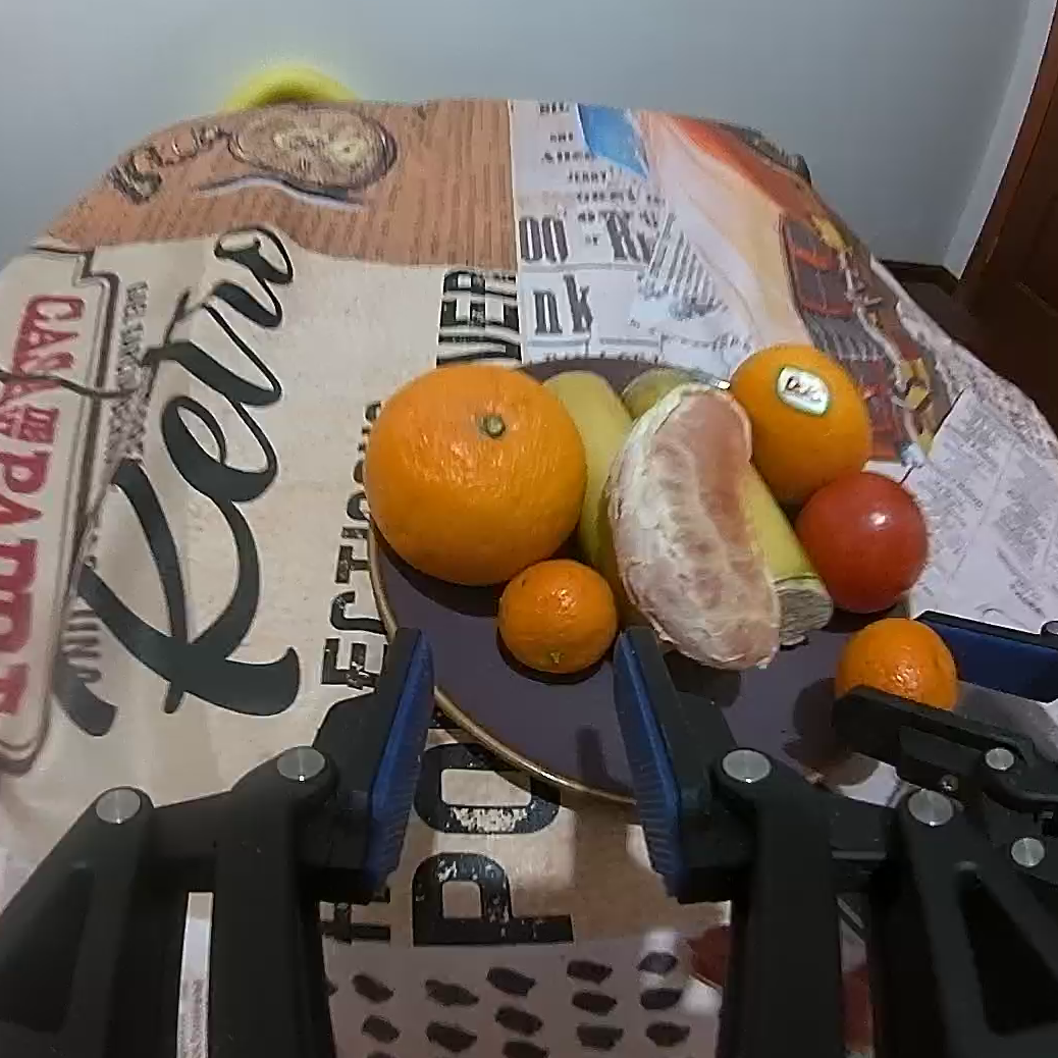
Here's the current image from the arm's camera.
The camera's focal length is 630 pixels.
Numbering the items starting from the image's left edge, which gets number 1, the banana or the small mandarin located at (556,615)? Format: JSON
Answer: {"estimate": "the small mandarin"}
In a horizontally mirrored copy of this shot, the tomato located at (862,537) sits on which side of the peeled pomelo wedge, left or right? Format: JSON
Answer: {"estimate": "left"}
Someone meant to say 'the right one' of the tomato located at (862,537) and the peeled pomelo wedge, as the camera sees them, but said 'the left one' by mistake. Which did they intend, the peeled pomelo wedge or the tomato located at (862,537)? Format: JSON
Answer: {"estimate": "the tomato"}
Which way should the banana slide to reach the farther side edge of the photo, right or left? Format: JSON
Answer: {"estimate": "left"}
